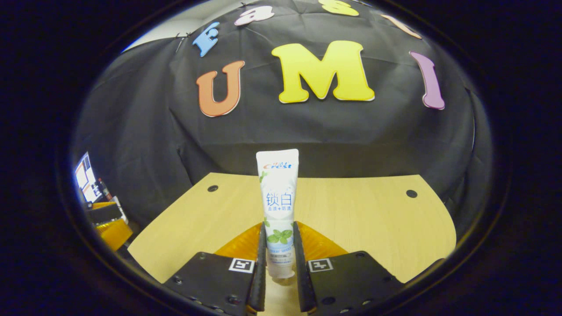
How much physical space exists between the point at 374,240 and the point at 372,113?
46.1 cm

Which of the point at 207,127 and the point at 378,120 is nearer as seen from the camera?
the point at 378,120

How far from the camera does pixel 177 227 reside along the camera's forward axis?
335 millimetres

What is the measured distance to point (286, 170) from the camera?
131 mm

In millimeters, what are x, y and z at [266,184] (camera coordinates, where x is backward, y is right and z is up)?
(-129, -14, -24)

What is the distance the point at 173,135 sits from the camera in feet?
2.23

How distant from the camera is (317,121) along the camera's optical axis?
489 millimetres

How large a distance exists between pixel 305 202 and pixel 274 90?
49.5 centimetres

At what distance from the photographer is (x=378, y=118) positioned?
400mm

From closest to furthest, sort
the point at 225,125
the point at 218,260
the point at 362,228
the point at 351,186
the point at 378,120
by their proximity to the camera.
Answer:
the point at 218,260
the point at 362,228
the point at 378,120
the point at 351,186
the point at 225,125

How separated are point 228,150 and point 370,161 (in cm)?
62.8

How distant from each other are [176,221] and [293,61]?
0.83 metres

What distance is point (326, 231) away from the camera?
1.028ft

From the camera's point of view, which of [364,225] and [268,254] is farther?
[364,225]

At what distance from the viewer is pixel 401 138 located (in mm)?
390

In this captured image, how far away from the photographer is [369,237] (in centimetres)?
25.9

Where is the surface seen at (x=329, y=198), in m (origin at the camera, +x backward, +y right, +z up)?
(-0.445, 0.160, -0.140)
